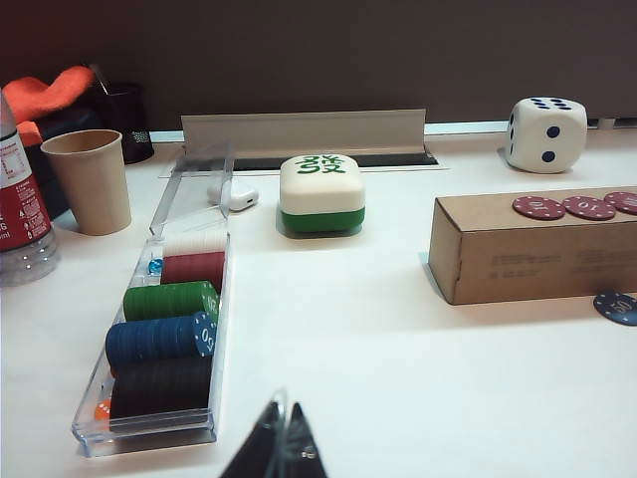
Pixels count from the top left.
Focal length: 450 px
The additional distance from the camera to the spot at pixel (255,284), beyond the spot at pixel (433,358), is 8.4 centimetres.
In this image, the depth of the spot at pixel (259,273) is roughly 41.5 centimetres.
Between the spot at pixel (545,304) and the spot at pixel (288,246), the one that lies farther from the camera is the spot at pixel (288,246).
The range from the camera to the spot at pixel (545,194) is 38.9 centimetres.
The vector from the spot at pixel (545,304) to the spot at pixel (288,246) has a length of 23.8 centimetres.
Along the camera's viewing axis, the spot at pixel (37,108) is 52.4 centimetres out.
